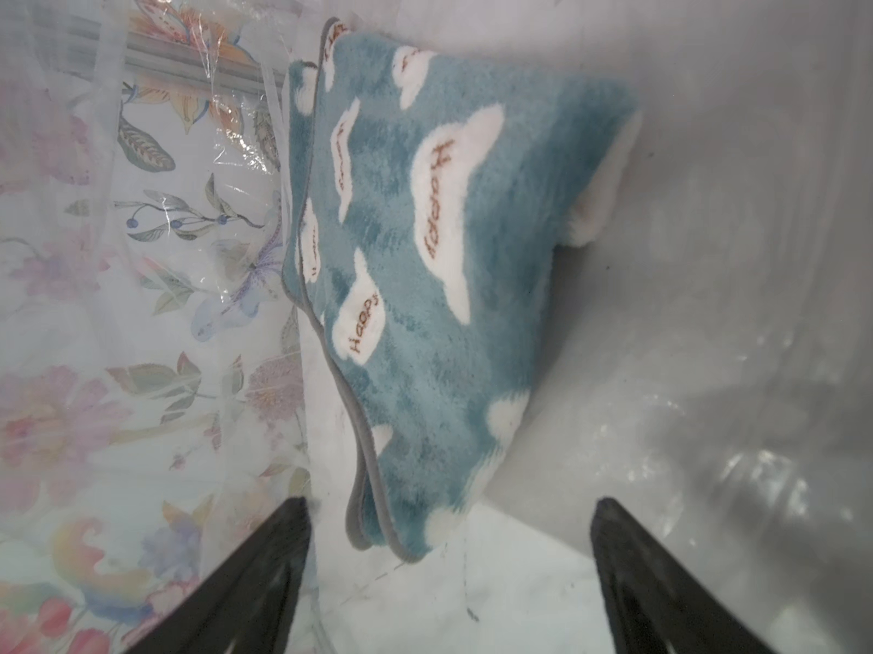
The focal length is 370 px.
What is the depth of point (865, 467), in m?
0.071
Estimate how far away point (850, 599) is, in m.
0.074
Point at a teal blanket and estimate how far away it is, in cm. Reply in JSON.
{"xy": [458, 162], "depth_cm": 12.5}
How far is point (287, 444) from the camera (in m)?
0.553
